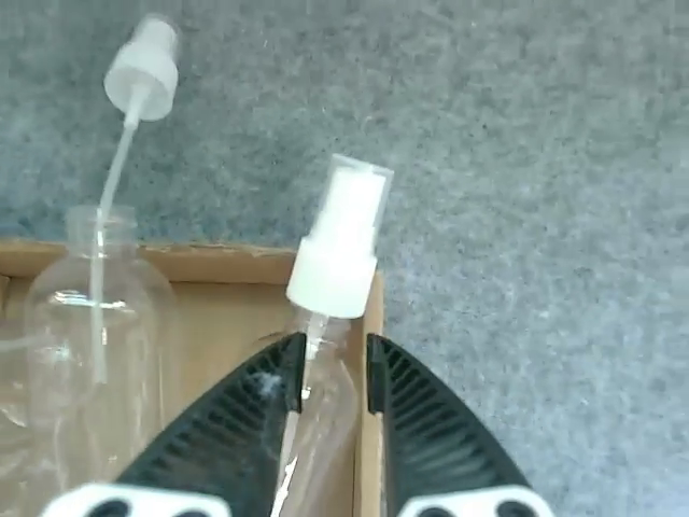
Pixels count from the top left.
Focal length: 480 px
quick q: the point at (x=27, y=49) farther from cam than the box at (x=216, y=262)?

Yes.

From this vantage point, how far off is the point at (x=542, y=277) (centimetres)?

~19.0 centimetres.

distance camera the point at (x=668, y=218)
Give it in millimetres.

~193 millimetres.

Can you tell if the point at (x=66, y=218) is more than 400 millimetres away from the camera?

No.

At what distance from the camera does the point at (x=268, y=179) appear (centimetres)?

~19.9 centimetres.

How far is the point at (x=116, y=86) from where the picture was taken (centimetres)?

~18.7 centimetres.

